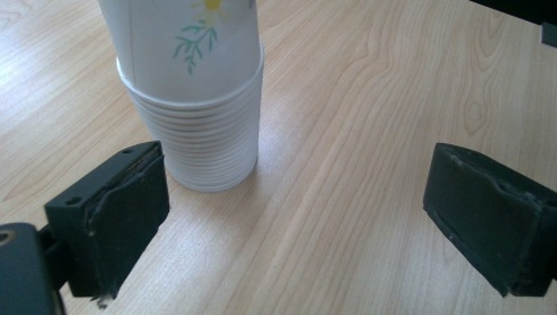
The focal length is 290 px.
(1) I'd like the distance from the camera to the spot at pixel [300, 83].
Solution: 27 centimetres
(2) Order the spot at pixel [172, 121] and the table near [368, 163] by distance to the camera: which is closest?
Solution: the spot at pixel [172, 121]
(3) I'm trying to figure out if the spot at pixel [227, 134] or the spot at pixel [415, 201] is closer to the camera. Which?
Solution: the spot at pixel [227, 134]
(4) please estimate depth for the spot at pixel [151, 96]
Solution: 13 centimetres
(5) Is the spot at pixel [503, 253] nearer the camera than the spot at pixel [340, 139] is? (Y/N)
Solution: Y
(6) How far is the table near [368, 163] from the spot at pixel [415, 201]?
Solution: 5 centimetres
(7) distance the spot at pixel [503, 253] and the spot at pixel [340, 139]
Solution: 19 centimetres
